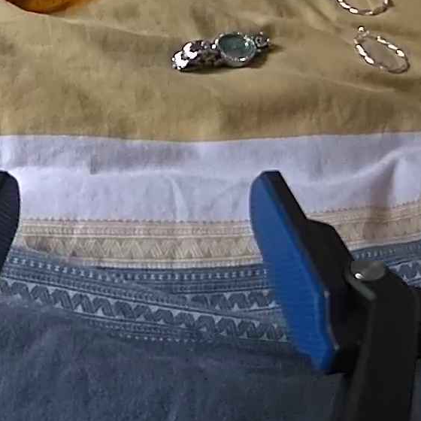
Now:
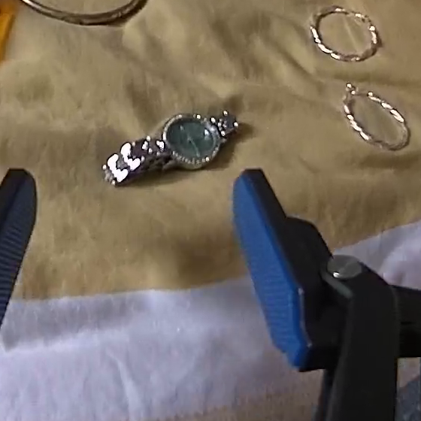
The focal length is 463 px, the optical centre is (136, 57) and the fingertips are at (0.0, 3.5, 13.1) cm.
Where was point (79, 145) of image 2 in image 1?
[156, 44]
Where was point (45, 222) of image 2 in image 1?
[128, 87]
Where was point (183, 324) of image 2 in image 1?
[221, 170]
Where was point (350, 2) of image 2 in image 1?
out of view
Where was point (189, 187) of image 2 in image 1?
[231, 75]
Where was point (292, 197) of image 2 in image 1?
[304, 88]
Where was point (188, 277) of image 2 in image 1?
[227, 132]
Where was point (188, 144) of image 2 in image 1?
[233, 49]
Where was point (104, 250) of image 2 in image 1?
[170, 108]
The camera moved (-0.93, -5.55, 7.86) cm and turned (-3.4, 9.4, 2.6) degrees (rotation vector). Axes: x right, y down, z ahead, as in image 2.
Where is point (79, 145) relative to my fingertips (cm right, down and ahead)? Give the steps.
Same point in image 1: (156, 44)
Lens distortion: small
Without the rotation = (156, 44) rotated by (3.4, -9.4, -2.6) degrees = (78, 17)
Parallax in y = 17 - 145 = -128 px
Pixels from centre = 17 - 57 = -40 px
Depth = (focal length · move down - pixels from centre · move ahead) / parallax = (463 · (-5.55) - (-40) · 7.86) / (-128) = (-2569.65 - (-314.4)) / (-128) = -2255.25 / (-128) = 17.6 cm
Right of the camera = (x - centre x) · depth / focal length = (79 - 136) · 17.6 / 463 = -2.2 cm
Down from the camera = (y - centre y) · depth / focal length = (145 - 57) · 17.6 / 463 = 3.3 cm
From the fingertips = (right, down, depth) - fingertips = (-2.2, 3.3, 17.6) - (0.0, 3.5, 13.1) = (-2.2, -0.2, 4.5) cm
If I closed now, would that point be between the fingertips? no
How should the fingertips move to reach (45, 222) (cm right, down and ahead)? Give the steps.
Same point in image 1: (128, 87)
Lens distortion: large, but it has little effect on this depth
Without the rotation = (128, 87) rotated by (3.4, -9.4, -2.6) degrees = (52, 62)
Parallax in y = 62 - 222 = -160 px
Pixels from centre = 62 - 57 = 5 px
Depth = (focal length · move down - pixels from centre · move ahead) / parallax = (463 · (-5.55) - 5 · 7.86) / (-160) = (-2569.65 - 39.3) / (-160) = -2608.95 / (-160) = 16.3 cm
Right of the camera ≈ -3.4 cm
Down from the camera ≈ 6.2 cm
From the fingertips = (right, down, depth) - fingertips = (-3.4, 6.2, 16.3) - (0.0, 3.5, 13.1) = (-3.4, 2.7, 3.2) cm
If I closed now, would that point be between the fingertips? no
